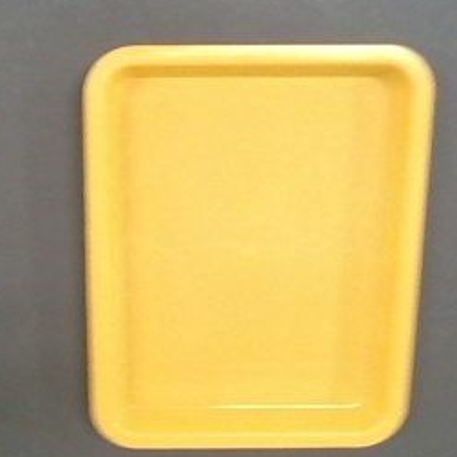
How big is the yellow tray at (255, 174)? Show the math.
True size ~ 33.3 cm
Opposite edges: (258, 47), (258, 447)
Size in pixels = 447 - 47 = 400 px
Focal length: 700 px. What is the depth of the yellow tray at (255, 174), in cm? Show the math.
Distance = focal length * true size / size in pixels = 700 * 33.3 / 400 = 58.3 cm
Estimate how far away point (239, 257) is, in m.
0.589
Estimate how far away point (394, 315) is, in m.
0.578
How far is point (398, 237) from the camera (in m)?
0.563
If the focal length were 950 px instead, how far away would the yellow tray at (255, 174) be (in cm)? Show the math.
Distance = focal length * true size / size in pixels = 950 * 33.3 / 400 = 79.1 cm
